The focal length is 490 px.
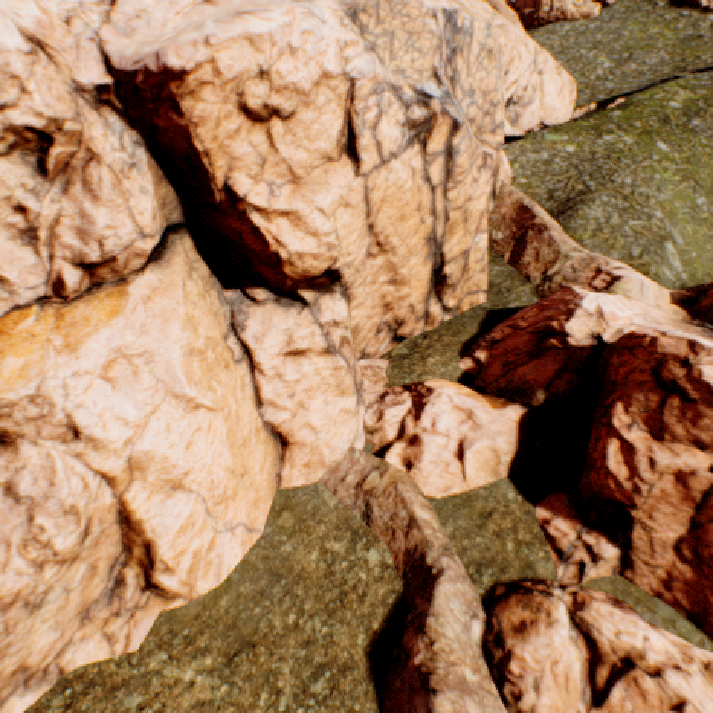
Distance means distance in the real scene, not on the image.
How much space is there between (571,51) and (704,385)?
2417 inches

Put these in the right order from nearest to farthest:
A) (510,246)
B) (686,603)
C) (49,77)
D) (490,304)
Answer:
1. (49,77)
2. (686,603)
3. (490,304)
4. (510,246)

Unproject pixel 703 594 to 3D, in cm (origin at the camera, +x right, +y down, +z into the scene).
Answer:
(1098, 751, 1599)

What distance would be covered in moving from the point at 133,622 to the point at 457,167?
2044 cm

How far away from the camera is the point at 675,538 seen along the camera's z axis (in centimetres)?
1640

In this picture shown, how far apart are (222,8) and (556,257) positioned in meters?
21.8

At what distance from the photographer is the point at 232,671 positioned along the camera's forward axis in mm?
14103

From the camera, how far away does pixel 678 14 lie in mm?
63813

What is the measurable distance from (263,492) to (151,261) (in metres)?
9.16

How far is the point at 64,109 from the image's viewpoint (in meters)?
14.6

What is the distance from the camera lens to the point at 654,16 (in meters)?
64.6

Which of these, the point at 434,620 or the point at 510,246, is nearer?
the point at 434,620

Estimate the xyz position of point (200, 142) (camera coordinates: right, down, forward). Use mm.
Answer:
(-5048, -6940, 15440)

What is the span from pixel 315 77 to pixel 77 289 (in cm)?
1081

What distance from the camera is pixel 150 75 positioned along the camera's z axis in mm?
14379

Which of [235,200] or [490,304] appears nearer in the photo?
[235,200]

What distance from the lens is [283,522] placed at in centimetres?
1788

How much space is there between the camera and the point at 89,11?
16.7m

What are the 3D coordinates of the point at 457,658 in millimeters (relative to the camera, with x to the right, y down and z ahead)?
(2797, 8382, 14074)

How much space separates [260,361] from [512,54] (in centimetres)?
3166

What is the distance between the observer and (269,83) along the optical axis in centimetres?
1535

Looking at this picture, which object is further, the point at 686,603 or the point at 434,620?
the point at 686,603

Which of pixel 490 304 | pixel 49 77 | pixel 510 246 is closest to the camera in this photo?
pixel 49 77
